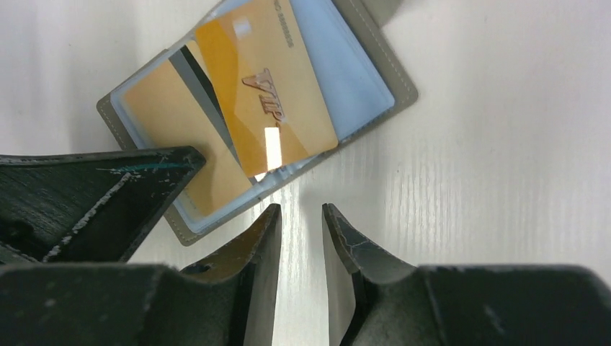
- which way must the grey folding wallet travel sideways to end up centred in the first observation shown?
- Right
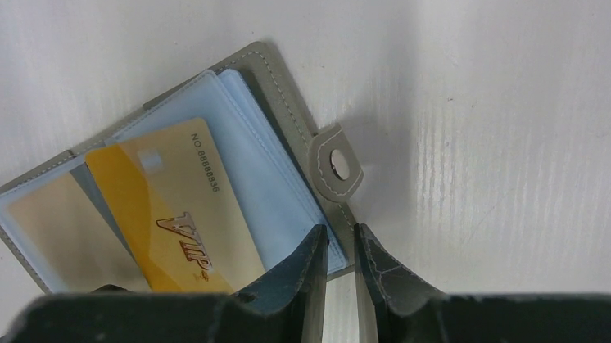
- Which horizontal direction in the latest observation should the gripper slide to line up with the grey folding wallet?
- Left
